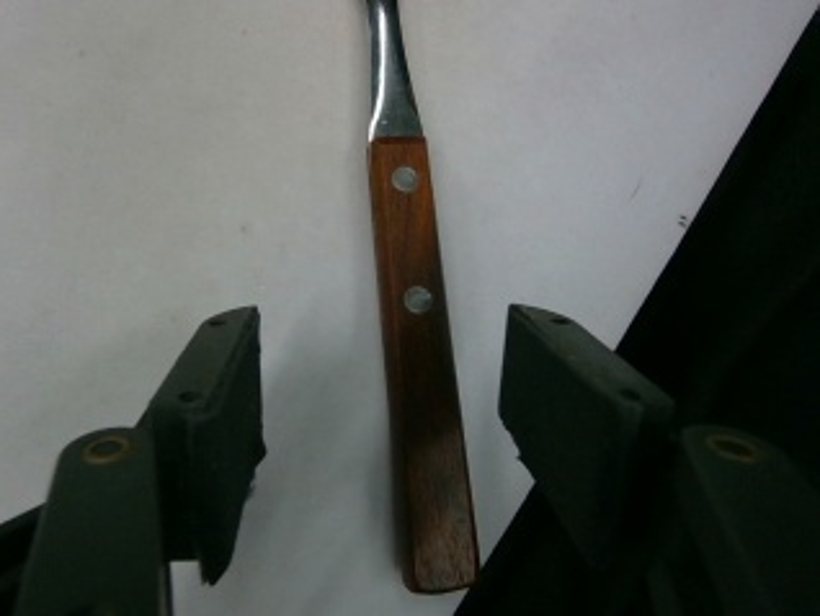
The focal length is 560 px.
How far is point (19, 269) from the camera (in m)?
0.12
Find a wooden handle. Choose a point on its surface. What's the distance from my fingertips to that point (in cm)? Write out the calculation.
Where the fingertips would meet: at (384, 347), depth ≈ 11.4 cm
Wooden handle: at (416, 375), depth ≈ 11.9 cm
Forward = object depth - fingertip depth = 11.9 - 11.4 = 0.5 cm
Right of the fingertips ≈ 0.7 cm
Down from the fingertips ≈ 0.6 cm
Straight-line distance = sqrt(forward^2 + right^2 + down^2) = sqrt(0.5^2 + 0.7^2 + 0.6^2) = 1.0 cm
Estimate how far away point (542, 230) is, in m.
0.14
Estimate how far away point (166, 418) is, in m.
0.07
